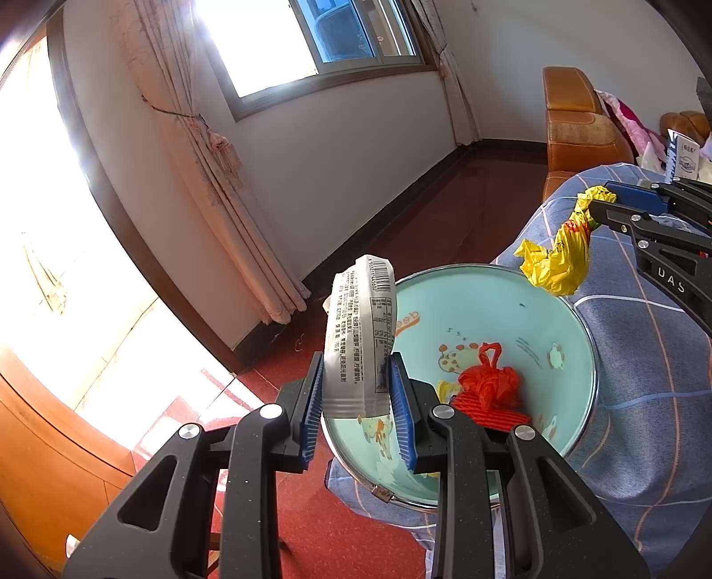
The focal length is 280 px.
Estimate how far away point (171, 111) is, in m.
0.547
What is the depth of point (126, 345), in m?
1.747
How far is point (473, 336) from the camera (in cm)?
31.1
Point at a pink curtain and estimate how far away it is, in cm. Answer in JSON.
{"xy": [208, 151], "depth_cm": 66.7}
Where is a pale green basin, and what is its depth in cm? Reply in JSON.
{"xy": [574, 321], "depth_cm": 17.1}
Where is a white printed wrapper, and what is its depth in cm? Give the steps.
Location: (358, 338)
Edge pixels: (324, 339), (394, 342)
Apparent span = √((394 - 324)² + (342 - 339)²) = 70 px
True span ≈ 3.1 cm
Distance = focal length · true span / apparent span = 280 · 3.1 / 70 = 12.4 cm
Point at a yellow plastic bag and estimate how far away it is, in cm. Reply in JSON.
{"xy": [558, 263], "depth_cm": 14.6}
